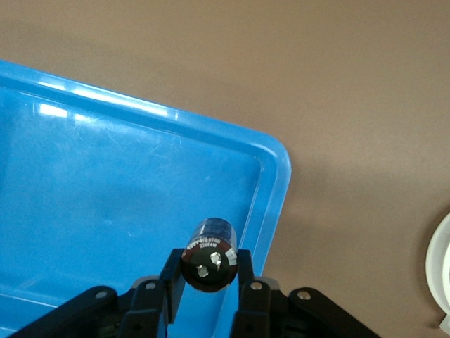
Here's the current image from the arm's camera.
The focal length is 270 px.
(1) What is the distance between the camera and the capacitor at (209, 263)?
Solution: Roughly 142 millimetres.
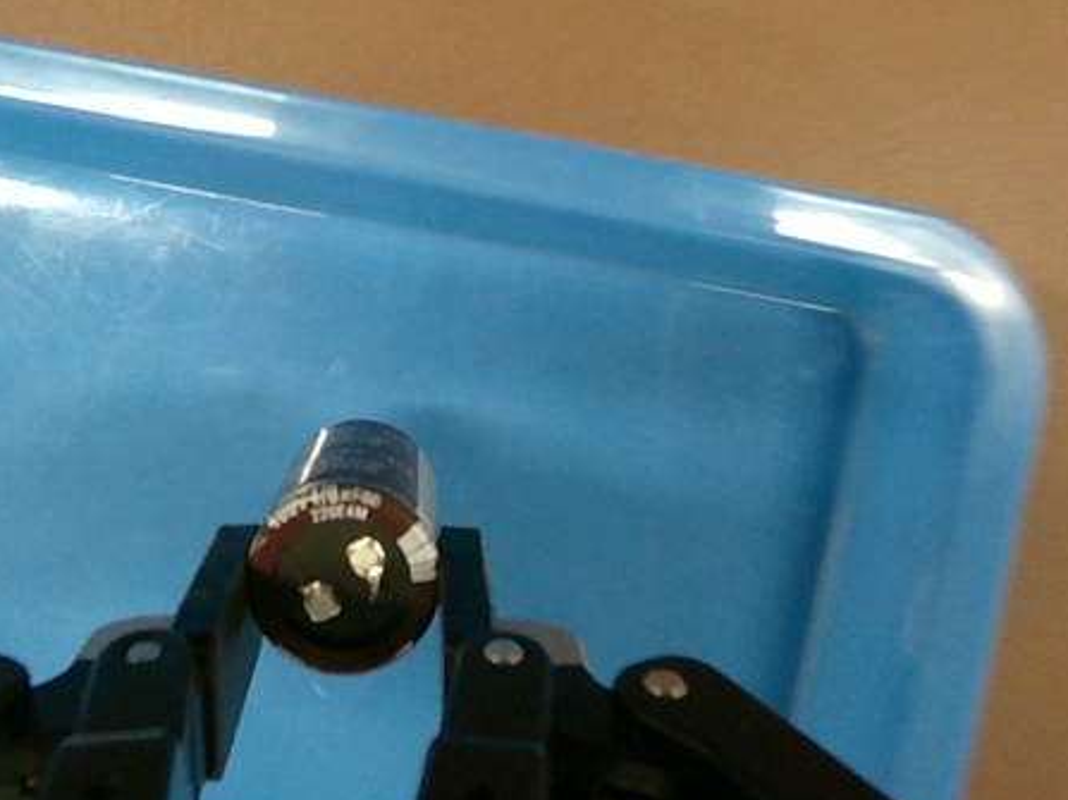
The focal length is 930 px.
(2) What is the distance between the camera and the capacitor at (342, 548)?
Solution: Roughly 141 millimetres.
